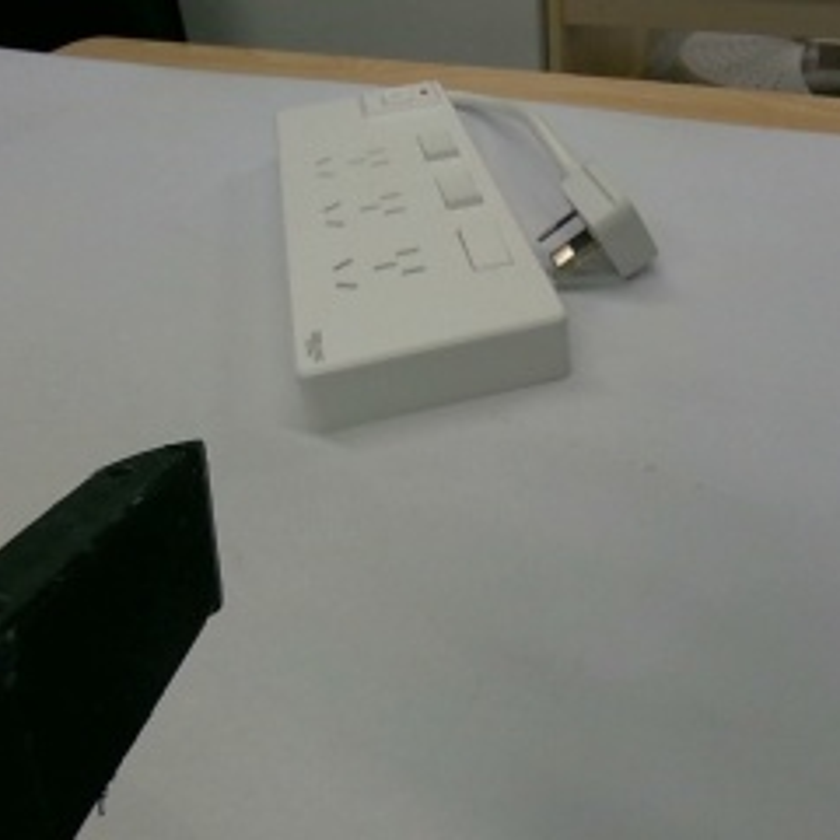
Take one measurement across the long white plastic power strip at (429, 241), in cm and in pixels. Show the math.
True size: about 8.3 cm
Opposite edges: (289, 274), (514, 222)
Size in the image = sqrt((514 - 289)^2 + (274 - 222)^2) = 231 px
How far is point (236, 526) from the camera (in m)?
0.216
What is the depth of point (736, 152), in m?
0.354
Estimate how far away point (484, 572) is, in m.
0.198
